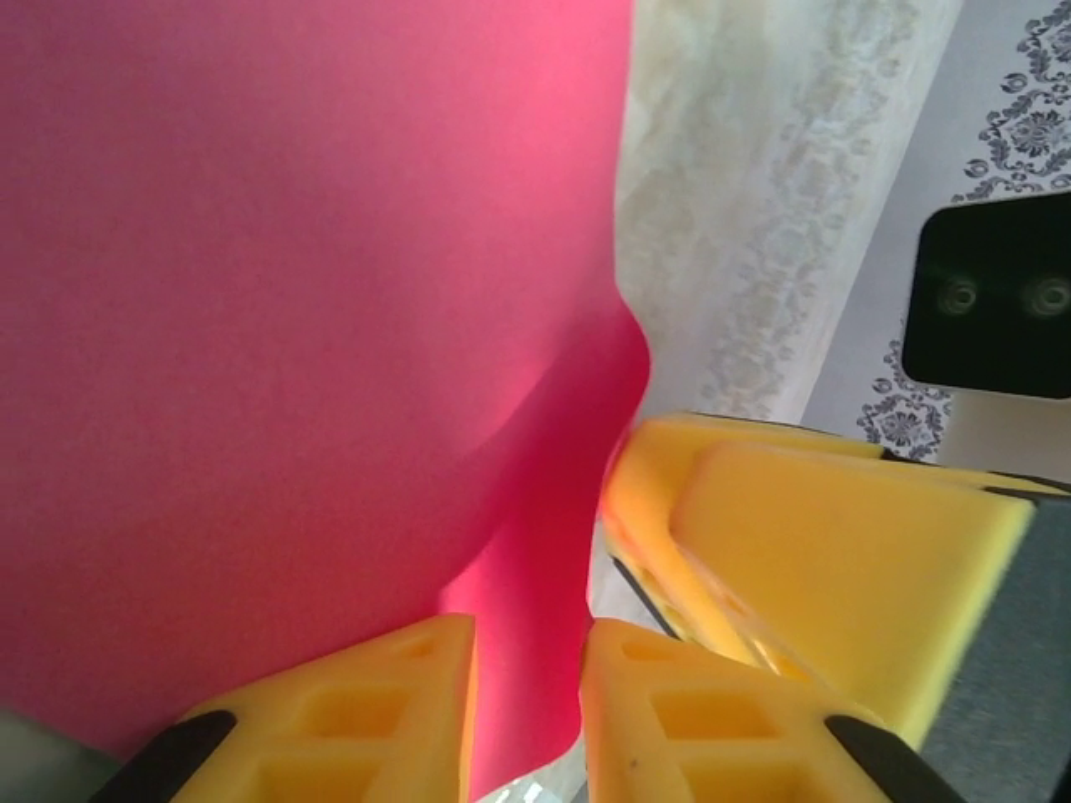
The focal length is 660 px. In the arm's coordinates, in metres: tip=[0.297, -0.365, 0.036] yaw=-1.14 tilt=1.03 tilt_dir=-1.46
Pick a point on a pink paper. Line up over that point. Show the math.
Pink paper: pixel (325, 355)
Spot straight below the gripper: (476, 615)
Error right in the image ~ -0.007 m
Error up in the image ~ 0.049 m
Image right, in the arm's axes = (cos(yaw), sin(yaw)) = (cos(-1.14), sin(-1.14)) = (0.418, -0.909)
Image up, in the arm's axes = (-sin(yaw), cos(yaw)) = (0.909, 0.418)
Move = error right * image right + error up * image up = -0.007 * (0.418, -0.909) + 0.049 * (0.909, 0.418) = (0.042, 0.027) m
New position = tip + move = (0.297, -0.365) + (0.042, 0.027) = (0.339, -0.338) m
Length of the move = sqrt(0.042**2 + 0.027**2) = 0.050 m
Lined up already (within 0.02 m)? 0.050 >= 0.02, so no
